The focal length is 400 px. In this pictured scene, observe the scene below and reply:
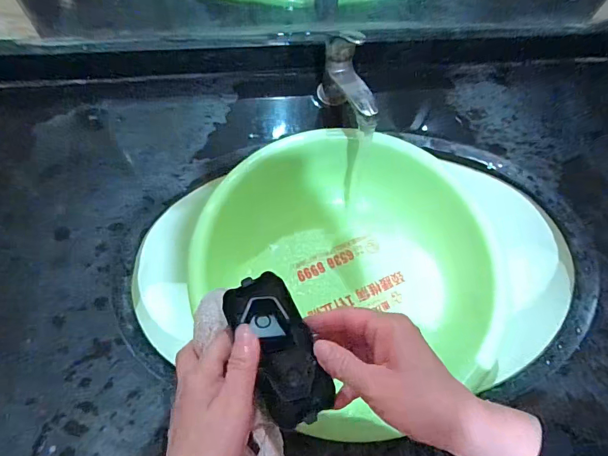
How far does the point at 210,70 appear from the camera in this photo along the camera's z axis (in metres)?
0.515

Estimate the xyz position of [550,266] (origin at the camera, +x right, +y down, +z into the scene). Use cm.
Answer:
(30.9, 4.8, 49.9)

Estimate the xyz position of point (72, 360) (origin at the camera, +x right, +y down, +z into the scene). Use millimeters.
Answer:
(-224, 128, 387)

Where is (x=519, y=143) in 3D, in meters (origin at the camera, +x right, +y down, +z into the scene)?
(0.281, -0.109, 0.520)

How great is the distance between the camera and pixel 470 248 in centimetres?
46.4

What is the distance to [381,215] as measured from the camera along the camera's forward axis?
0.541 m

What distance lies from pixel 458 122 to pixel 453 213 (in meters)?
0.134

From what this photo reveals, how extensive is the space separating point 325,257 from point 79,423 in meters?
0.324

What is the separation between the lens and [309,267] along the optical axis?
536 mm

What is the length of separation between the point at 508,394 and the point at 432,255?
17.3cm

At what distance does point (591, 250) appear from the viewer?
0.464m

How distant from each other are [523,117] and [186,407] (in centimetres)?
53.5

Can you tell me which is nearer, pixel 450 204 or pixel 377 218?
pixel 450 204

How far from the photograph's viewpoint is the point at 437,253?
49.8 cm

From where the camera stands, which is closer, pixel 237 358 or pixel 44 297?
pixel 237 358

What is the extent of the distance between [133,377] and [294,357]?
17.9 cm

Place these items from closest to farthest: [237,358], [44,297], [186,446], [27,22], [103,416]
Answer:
[186,446] → [237,358] → [103,416] → [44,297] → [27,22]

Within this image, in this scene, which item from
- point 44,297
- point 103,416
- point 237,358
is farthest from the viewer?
point 44,297

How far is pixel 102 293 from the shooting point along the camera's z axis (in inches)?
16.27

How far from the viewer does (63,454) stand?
1.170 ft

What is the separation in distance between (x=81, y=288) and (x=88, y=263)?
2.7 centimetres

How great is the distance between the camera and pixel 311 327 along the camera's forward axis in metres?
0.306

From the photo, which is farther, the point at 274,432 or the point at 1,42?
the point at 1,42
